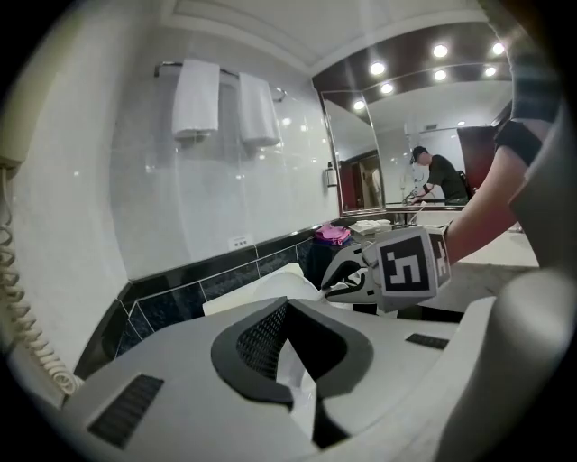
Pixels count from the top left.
Q: State how much farther from the camera the spot at pixel x=264, y=289 is than the spot at pixel x=364, y=283.
A: 185 mm.
Q: Tell me the distance from the camera to the spot at pixel x=288, y=126.
A: 624 mm.
Q: depth from camera for the spot at pixel x=178, y=167
A: 343 mm.
Q: Is the spot at pixel x=225, y=189 farther from the camera than the spot at pixel x=314, y=131, or is it the other way around?
A: The spot at pixel x=314, y=131.
Q: I need the actual distance from the spot at pixel x=176, y=246 to the spot at pixel x=314, y=131, not the on-screen one.
A: 955 mm.
Q: Determine whether the spot at pixel x=176, y=246 is positioned at a distance of less than 200 mm from the camera. True or false?
A: False.
